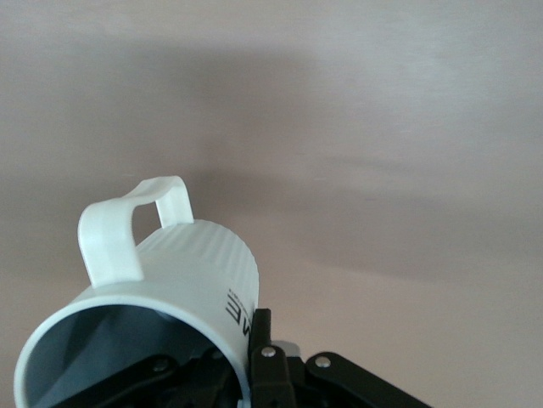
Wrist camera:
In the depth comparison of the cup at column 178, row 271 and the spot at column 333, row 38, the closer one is the cup at column 178, row 271.
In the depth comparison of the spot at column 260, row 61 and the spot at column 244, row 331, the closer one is the spot at column 244, row 331.
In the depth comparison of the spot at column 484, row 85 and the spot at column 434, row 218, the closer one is the spot at column 484, row 85.
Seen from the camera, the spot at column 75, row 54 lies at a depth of 10.9 in.
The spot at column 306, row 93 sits 10.4 in from the camera.
